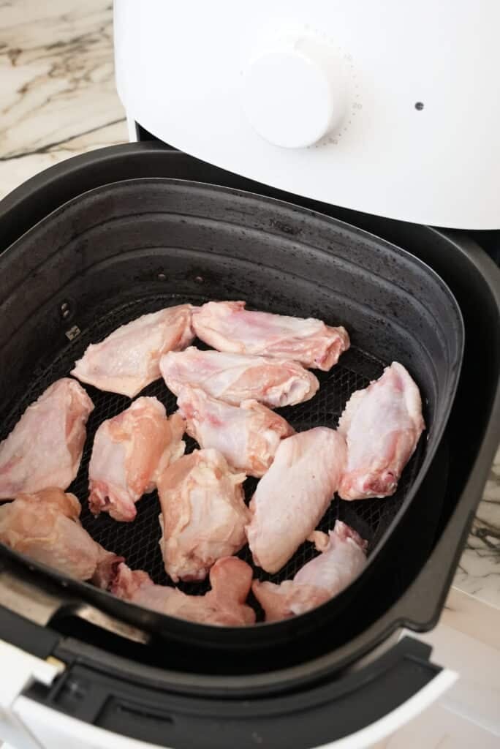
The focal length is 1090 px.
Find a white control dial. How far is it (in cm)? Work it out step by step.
Location: (295, 91)
Endpoints: (273, 142), (318, 39)
Span in pixels = sqrt((318 - 273)^2 + (142 - 39)^2) = 112 px
Real span ≈ 5.2 cm
Distance from the camera = focal length * real span / span in pixels = 1090 * 5.2 / 112 = 50.6 cm
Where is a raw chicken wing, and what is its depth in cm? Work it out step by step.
Location: (239, 377)
Endpoints: (159, 365), (316, 387)
Span in pixels = sqrt((316 - 159)^2 + (387 - 365)^2) = 159 px
Real span ≈ 9.1 cm
Distance from the camera = focal length * real span / span in pixels = 1090 * 9.1 / 159 = 62.4 cm
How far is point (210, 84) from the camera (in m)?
0.539
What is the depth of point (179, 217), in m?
0.646
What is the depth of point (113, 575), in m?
0.555
